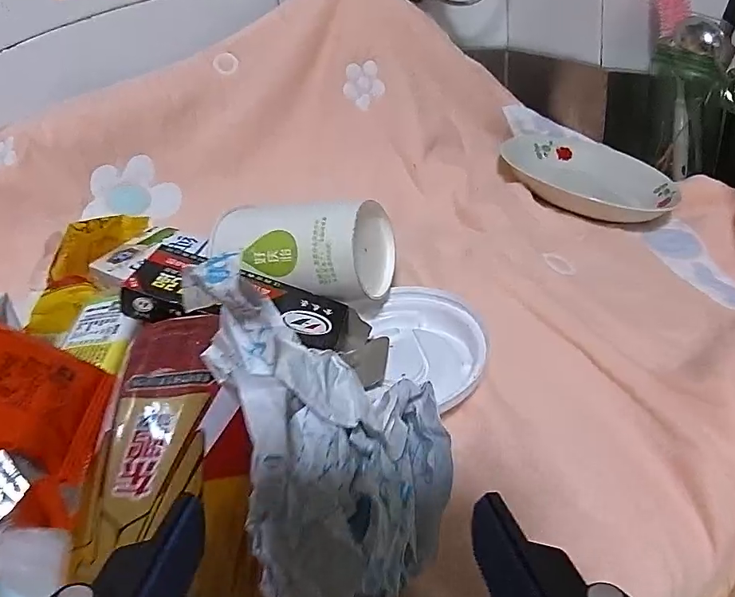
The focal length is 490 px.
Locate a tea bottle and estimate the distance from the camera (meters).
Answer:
(160, 456), 0.135 meters

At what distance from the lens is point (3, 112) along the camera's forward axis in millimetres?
360

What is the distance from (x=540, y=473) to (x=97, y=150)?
450mm

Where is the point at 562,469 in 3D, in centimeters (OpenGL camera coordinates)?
(8.6, -7.1, -19.1)

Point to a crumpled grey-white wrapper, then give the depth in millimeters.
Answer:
[351, 472], 127 millimeters

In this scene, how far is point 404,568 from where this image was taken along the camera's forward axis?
136 millimetres

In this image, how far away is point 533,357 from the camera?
248 millimetres

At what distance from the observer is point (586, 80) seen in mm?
519

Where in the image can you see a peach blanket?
(615, 344)

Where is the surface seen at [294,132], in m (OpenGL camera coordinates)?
(-0.066, 0.158, -0.440)

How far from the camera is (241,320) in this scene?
0.428ft

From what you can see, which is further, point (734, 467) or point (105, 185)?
point (105, 185)

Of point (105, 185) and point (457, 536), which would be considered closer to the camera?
point (457, 536)

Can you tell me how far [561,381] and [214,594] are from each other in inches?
7.47

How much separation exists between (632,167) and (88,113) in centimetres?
54.9

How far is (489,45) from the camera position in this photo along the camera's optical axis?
60.3 centimetres

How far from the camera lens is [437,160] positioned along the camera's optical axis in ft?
1.385

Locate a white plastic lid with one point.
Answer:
(439, 344)

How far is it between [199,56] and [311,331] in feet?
1.198

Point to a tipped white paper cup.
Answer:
(312, 257)

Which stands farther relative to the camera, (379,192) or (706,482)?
(379,192)

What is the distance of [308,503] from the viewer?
0.117m

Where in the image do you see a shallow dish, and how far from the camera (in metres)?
[591, 181], 0.463 metres
